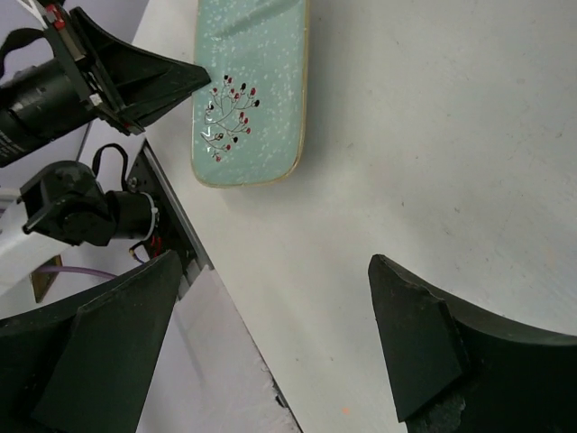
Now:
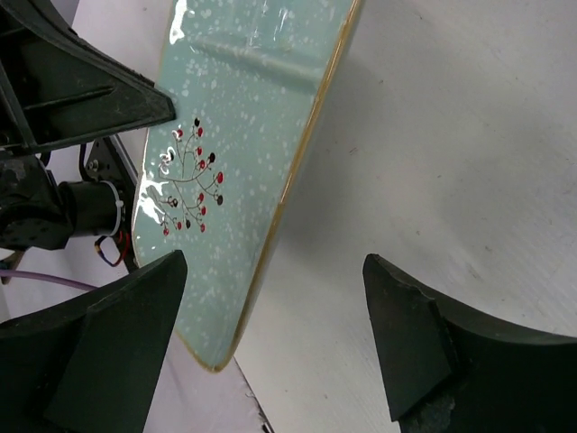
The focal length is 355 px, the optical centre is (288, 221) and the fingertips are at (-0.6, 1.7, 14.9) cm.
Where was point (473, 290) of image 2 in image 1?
[447, 244]
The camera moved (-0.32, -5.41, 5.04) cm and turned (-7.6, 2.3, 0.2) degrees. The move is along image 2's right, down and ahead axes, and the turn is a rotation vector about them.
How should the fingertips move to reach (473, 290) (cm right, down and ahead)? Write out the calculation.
In image 1: (447, 244)
Lens distortion: small
Corrected for the turn = (447, 244) rotated by (7.6, -2.3, -0.2) degrees = (430, 196)
Disparity in y = 196 - 290 = -94 px
Pixels from centre = 196 - 221 = -25 px
Depth = (focal length × move down - pixels from centre × move ahead) / disparity = (355 × (-5.41) - (-25) × 5.04) / (-94) = (-1920.55 - (-126)) / (-94) = -1794.55 / (-94) = 19.1 cm
Right of the camera = (x - centre x) × depth / focal length = (473 - 288) × 19.1 / 355 = 10.0 cm
Down from the camera = (y - centre y) × depth / focal length = (290 - 221) × 19.1 / 355 = 3.7 cm
From the fingertips = (right, down, depth) - fingertips = (10.0, 3.7, 19.1) - (-0.6, 1.7, 14.9) = (10.6, 2.0, 4.2) cm
Between the fingers? no
